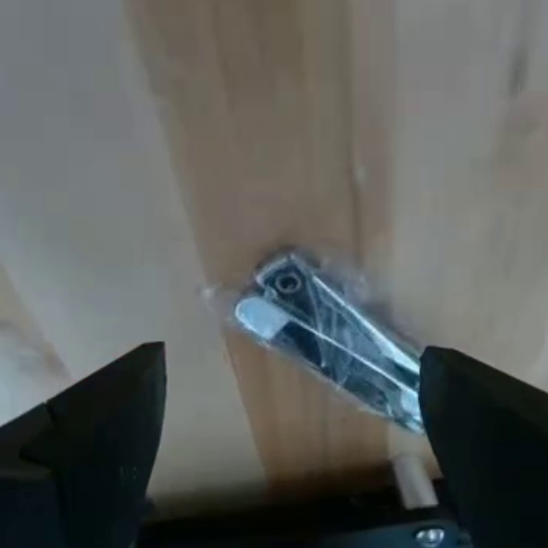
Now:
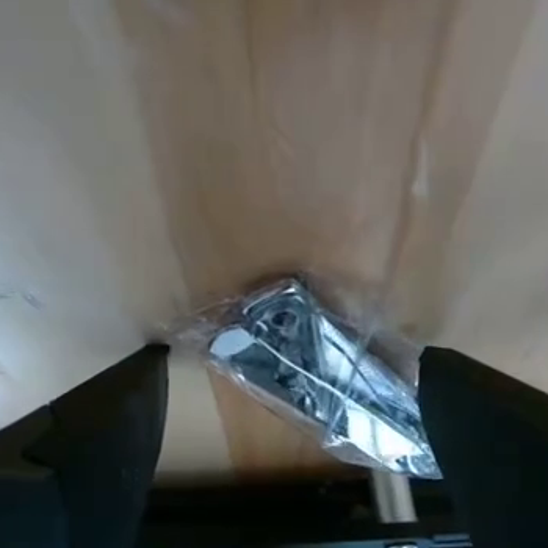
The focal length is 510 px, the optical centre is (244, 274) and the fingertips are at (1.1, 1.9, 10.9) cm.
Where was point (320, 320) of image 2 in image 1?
[317, 284]
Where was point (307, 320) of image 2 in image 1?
[307, 283]
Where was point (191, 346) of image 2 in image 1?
[218, 315]
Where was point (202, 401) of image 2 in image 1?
[230, 392]
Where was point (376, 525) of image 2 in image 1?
[402, 512]
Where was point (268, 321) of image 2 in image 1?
[277, 286]
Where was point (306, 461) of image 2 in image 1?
[331, 457]
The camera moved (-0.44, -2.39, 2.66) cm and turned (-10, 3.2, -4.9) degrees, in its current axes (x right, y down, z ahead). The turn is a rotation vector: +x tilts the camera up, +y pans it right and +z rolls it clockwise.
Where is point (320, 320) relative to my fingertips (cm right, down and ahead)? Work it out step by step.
Same point in image 1: (317, 284)
Lens distortion: small
Without the rotation = (317, 284) rotated by (10, -3.2, 4.9) degrees = (291, 200)
Shift in y = 200 - 320 = -120 px
Pixels from centre = 200 - 274 = -74 px
Depth = (focal length * move down - pixels from centre * move ahead) / shift = (510 * (-2.39) - (-74) * 2.66) / (-120) = (-1218.9 - (-196.84)) / (-120) = -1022.06 / (-120) = 8.5 cm
Right of the camera = (x - centre x) * depth / focal length = (320 - 244) * 8.5 / 510 = 1.3 cm
Down from the camera = (y - centre y) * depth / focal length = (320 - 274) * 8.5 / 510 = 0.8 cm
Offset = (right, down, depth) - fingertips = (1.3, 0.8, 8.5) - (1.1, 1.9, 10.9) = (0.2, -1.1, -2.4) cm
Would the fingertips close on that exact spot? no
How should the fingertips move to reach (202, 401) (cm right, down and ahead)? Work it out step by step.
Same point in image 1: (230, 392)
Lens distortion: small
Without the rotation = (230, 392) rotated by (10, -3.2, 4.9) degrees = (196, 299)
Shift in y = 299 - 401 = -102 px
Pixels from centre = 299 - 274 = 25 px
Depth = (focal length * move down - pixels from centre * move ahead) / shift = (510 * (-2.39) - 25 * 2.66) / (-102) = (-1218.9 - 66.5) / (-102) = -1285.4 / (-102) = 12.6 cm
Right of the camera = (x - centre x) * depth / focal length = (202 - 244) * 12.6 / 510 = -1.0 cm
Down from the camera = (y - centre y) * depth / focal length = (401 - 274) * 12.6 / 510 = 3.1 cm
Offset = (right, down, depth) - fingertips = (-1.0, 3.1, 12.6) - (1.1, 1.9, 10.9) = (-2.1, 1.2, 1.7) cm
Would the fingertips close on that exact spot? no
